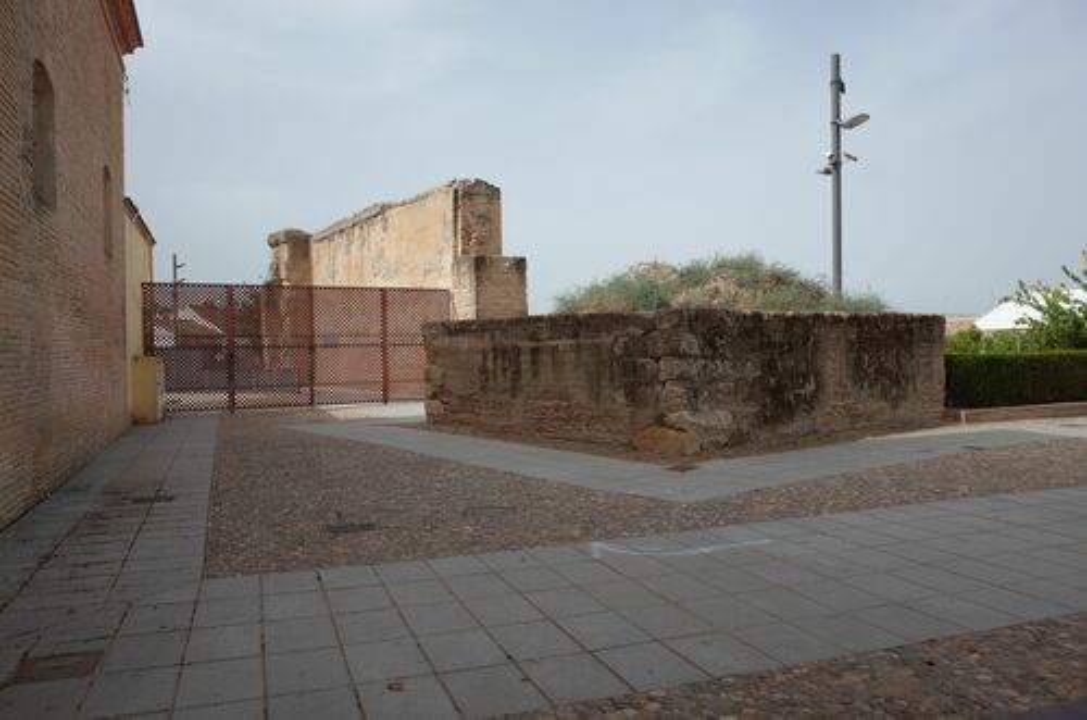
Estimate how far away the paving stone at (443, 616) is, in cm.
427.3
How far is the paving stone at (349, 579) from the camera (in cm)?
499.2
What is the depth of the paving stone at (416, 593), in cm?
471.1
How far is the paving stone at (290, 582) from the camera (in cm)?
490.6
